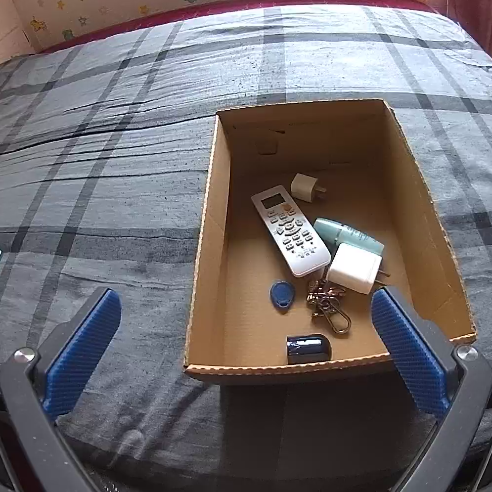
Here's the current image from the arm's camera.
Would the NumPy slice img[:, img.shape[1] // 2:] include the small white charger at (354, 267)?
Yes.
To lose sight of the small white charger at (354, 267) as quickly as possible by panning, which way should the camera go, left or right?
Left.
